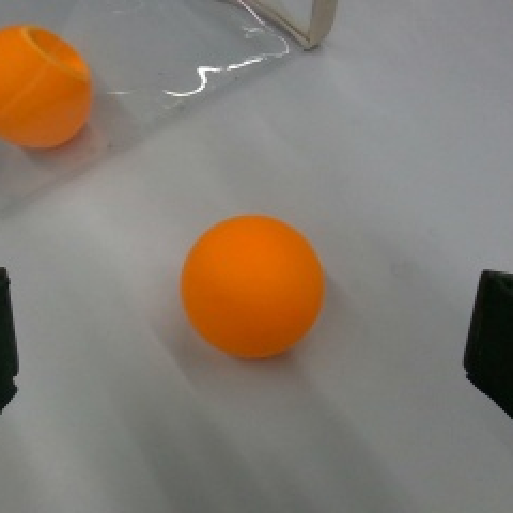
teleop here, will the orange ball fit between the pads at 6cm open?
yes
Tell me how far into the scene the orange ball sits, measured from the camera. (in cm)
The camera is 11.8cm from the orange ball.
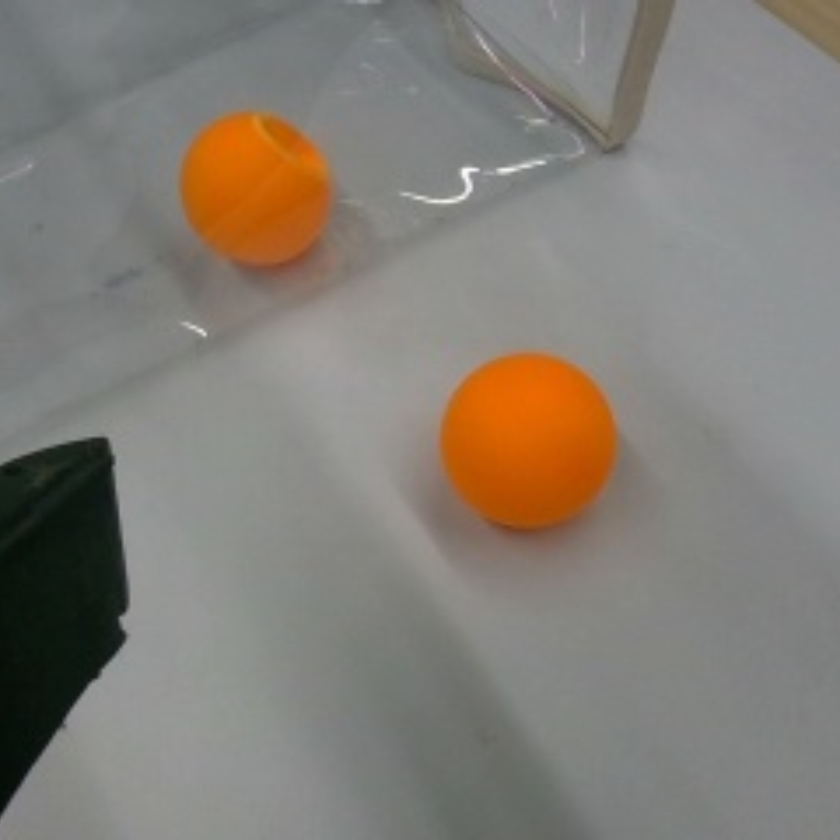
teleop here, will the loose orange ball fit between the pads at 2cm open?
no
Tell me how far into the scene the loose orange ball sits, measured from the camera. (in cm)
The camera is 16.2cm from the loose orange ball.
